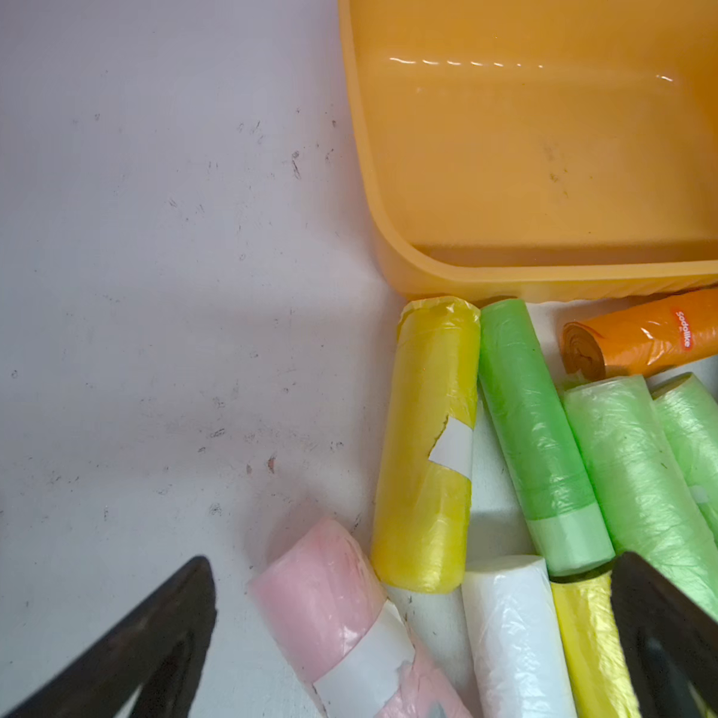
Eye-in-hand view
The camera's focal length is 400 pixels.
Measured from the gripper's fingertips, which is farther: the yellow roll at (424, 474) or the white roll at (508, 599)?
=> the white roll
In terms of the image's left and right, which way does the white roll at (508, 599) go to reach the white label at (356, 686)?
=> left
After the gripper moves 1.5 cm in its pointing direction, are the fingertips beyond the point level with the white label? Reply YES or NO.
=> NO
